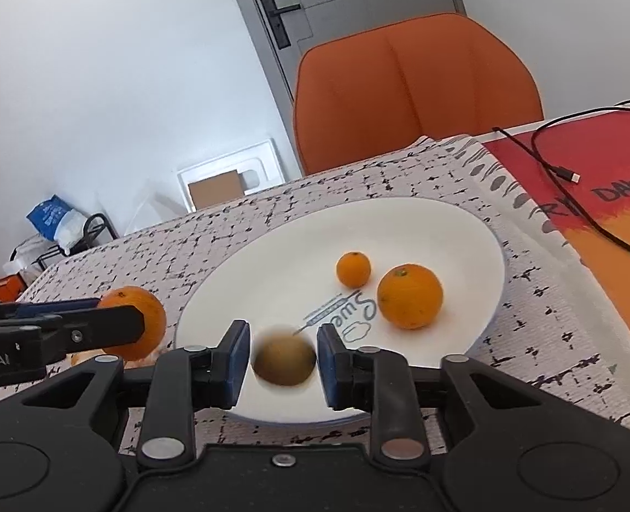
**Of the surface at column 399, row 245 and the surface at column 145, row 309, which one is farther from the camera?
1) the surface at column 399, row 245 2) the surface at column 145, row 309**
1

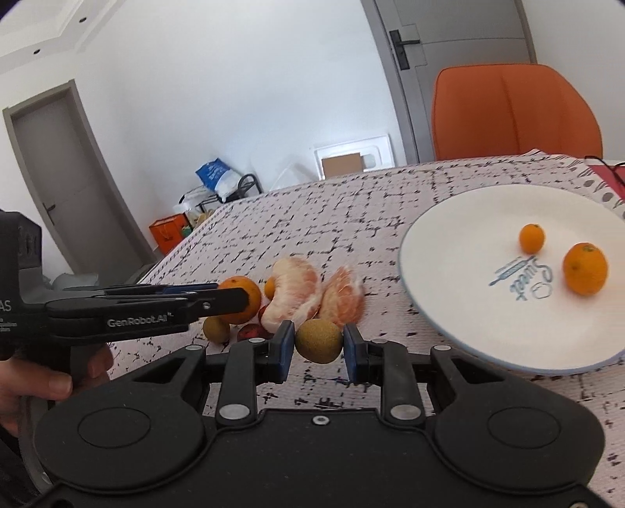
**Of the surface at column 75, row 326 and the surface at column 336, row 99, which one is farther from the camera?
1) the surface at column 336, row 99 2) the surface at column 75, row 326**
1

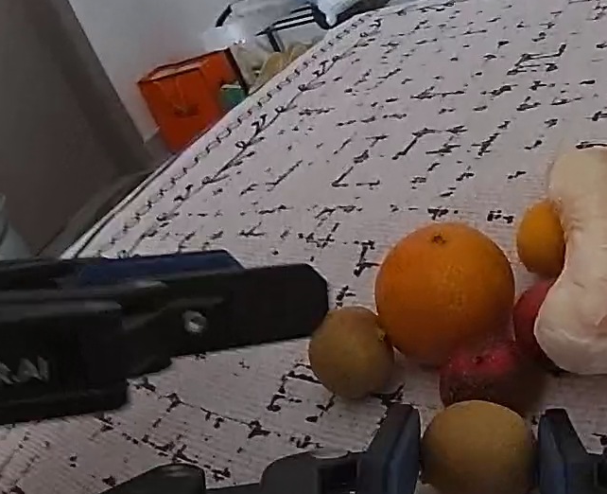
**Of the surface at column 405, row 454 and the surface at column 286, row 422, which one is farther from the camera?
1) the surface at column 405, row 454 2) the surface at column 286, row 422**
2

